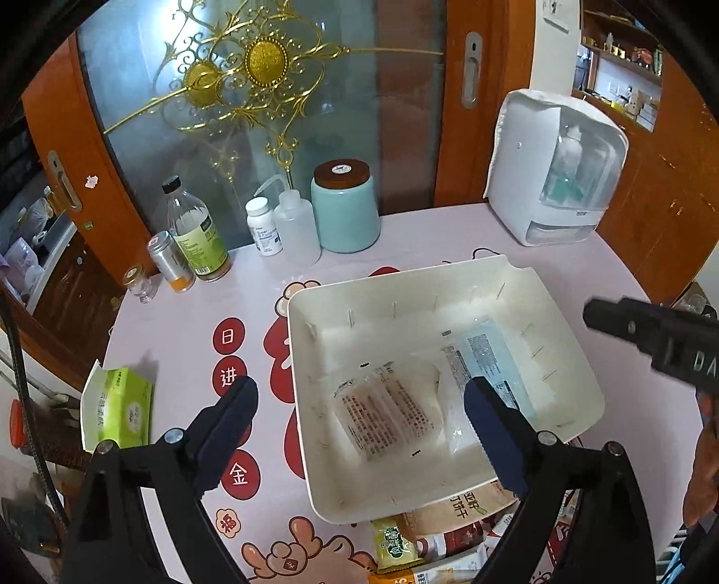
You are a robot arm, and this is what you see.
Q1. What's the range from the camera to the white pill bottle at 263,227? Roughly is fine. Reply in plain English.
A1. The camera is 16 in from the white pill bottle at 263,227.

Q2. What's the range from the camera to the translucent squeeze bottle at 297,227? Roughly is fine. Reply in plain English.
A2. The camera is 15 in from the translucent squeeze bottle at 297,227.

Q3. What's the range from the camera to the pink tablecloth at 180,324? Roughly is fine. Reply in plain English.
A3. The camera is 16 in from the pink tablecloth at 180,324.

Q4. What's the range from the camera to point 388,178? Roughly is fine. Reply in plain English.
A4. The camera is 20 in from point 388,178.

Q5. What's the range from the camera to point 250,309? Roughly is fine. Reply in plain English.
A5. The camera is 16 in from point 250,309.

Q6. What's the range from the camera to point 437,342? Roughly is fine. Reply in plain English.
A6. The camera is 13 in from point 437,342.

